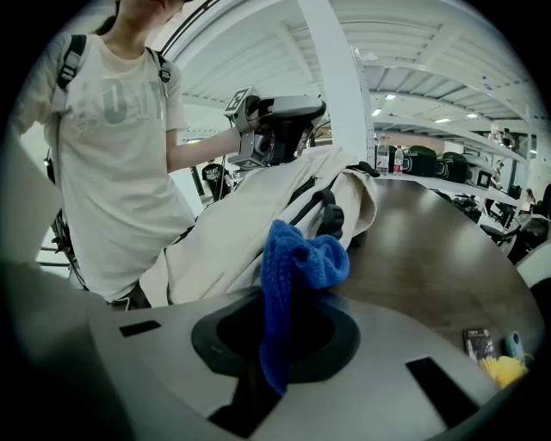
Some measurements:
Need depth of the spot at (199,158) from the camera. ~0.268 meters.
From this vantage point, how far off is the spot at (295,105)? ~0.152 meters.
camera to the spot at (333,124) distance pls ~0.664 meters.
